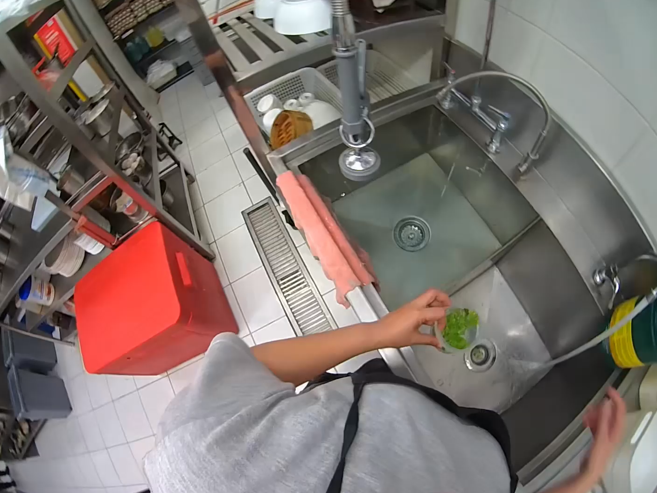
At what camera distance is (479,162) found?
761mm

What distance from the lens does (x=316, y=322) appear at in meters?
1.36

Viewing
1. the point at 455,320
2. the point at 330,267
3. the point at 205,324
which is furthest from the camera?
the point at 205,324

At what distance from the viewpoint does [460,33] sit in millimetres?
589

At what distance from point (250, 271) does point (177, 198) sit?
2.095 feet

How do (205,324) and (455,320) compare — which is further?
(205,324)

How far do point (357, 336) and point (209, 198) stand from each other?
64.98 inches

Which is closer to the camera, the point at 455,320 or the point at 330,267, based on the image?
the point at 455,320

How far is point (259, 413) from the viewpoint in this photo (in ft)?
0.56

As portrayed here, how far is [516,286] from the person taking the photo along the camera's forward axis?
0.77 metres

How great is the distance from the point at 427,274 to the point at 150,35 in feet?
11.83

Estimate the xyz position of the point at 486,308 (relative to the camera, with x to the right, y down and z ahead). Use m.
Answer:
(0.534, 0.209, 0.848)

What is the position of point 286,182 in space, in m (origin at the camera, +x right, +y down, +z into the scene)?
(-0.101, -0.151, 0.664)

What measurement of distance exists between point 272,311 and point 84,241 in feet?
3.46

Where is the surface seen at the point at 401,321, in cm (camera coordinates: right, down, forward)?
(10.6, 10.8, 39.5)

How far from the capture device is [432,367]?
2.650 ft

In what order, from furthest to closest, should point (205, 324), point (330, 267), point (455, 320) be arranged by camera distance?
point (205, 324), point (330, 267), point (455, 320)

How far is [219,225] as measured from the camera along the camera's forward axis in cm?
167.2

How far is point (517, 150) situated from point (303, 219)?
605 mm

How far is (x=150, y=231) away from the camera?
1048 mm

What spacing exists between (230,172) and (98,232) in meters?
1.05

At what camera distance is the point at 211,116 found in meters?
2.27
